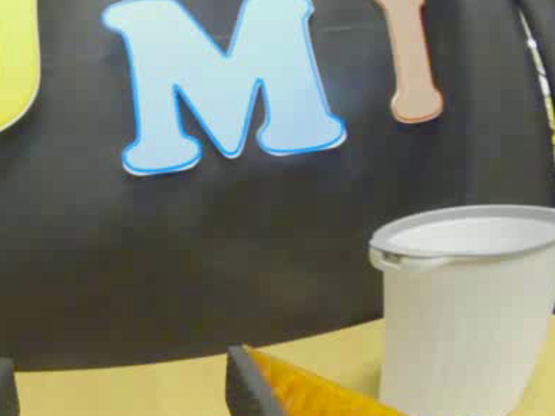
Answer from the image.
**Question:** Which has the larger depth value, the spot at pixel (413, 121) or the spot at pixel (234, 109)?
**Answer:** The farther one is the spot at pixel (413, 121).

**Question:** From where this photo was taken, how far away is the spot at pixel (307, 281)?
**Answer:** Roughly 35.3 inches.

**Question:** How far is the spot at pixel (235, 16) from where the picture was taken?
**Answer:** The depth is 33.0 inches.

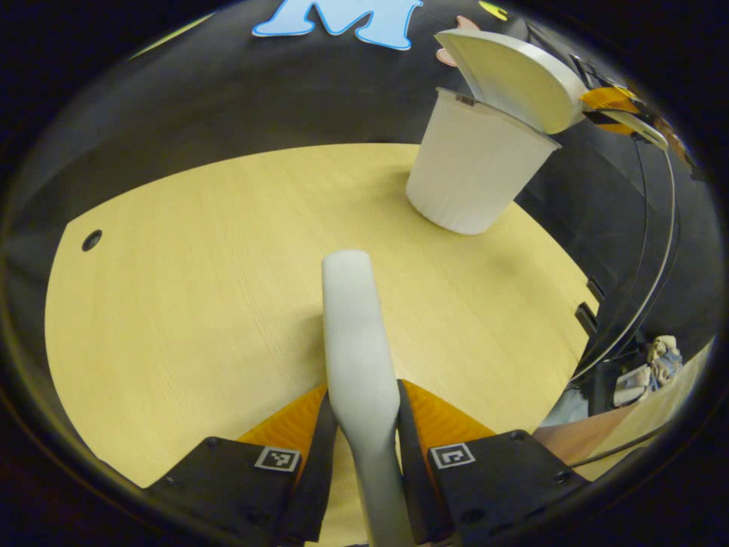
**Question:** Which has the larger depth value, the spot at pixel (264, 128) or the spot at pixel (162, 314)?
**Answer:** The farther one is the spot at pixel (264, 128).

**Question:** From where this photo was taken, how far away is the spot at pixel (198, 277)?
**Answer:** Roughly 11.2 inches.

**Question:** How far is the spot at pixel (291, 458) from where the picture was taken?
**Answer:** The depth is 2.5 inches.

